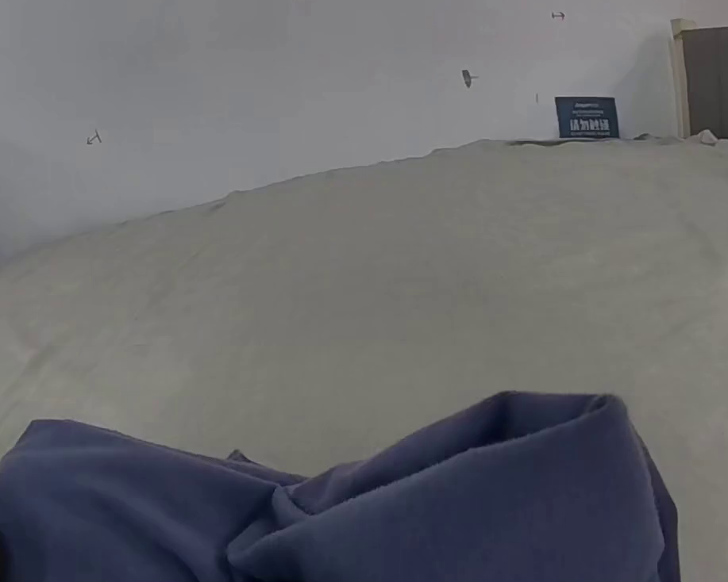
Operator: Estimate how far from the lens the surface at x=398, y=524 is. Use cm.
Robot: Around 9.8 cm.
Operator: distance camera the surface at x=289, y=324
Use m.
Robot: About 0.278 m from the camera.
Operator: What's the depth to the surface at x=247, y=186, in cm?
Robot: The depth is 114.1 cm.
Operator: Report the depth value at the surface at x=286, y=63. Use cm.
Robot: The depth is 102.9 cm.
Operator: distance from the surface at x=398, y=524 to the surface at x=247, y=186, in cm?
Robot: That's roughly 113.5 cm.
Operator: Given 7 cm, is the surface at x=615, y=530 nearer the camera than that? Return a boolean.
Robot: False
